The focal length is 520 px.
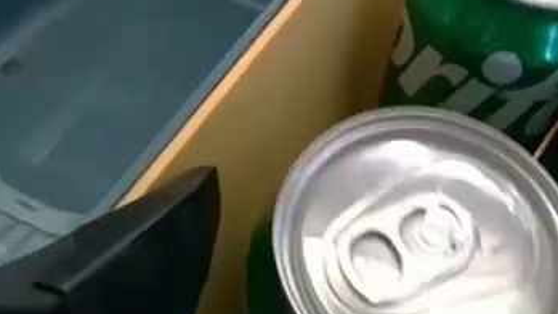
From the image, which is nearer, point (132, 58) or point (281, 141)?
point (281, 141)

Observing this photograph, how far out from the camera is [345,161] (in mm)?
101

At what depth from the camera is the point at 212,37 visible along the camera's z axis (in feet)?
0.949

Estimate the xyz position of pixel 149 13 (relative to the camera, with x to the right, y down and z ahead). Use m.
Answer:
(-0.072, -0.082, 0.300)

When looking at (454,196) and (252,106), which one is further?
(252,106)

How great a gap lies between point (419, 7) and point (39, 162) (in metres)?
0.182

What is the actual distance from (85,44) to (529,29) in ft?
0.757

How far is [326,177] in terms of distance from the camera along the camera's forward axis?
0.324 ft

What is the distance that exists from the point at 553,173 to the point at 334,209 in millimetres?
111

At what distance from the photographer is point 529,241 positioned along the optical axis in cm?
9.2

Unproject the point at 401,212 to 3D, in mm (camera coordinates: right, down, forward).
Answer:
(23, 10, 95)

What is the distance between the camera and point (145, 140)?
25.3cm

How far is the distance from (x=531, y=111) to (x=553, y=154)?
26mm

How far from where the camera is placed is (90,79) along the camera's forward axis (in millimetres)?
273

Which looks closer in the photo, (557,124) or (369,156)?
(369,156)

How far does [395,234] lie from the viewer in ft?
0.304

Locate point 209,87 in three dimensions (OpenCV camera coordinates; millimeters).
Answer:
(-15, -16, 116)

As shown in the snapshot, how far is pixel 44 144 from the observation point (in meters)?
0.252

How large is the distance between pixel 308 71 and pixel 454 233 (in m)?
0.074

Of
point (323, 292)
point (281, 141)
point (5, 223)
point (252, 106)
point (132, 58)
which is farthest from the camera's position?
point (132, 58)

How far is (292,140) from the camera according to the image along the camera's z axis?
0.524 ft

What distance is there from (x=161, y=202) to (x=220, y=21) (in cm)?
22.4

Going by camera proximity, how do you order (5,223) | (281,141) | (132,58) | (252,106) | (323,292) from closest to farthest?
(323,292) < (252,106) < (281,141) < (5,223) < (132,58)
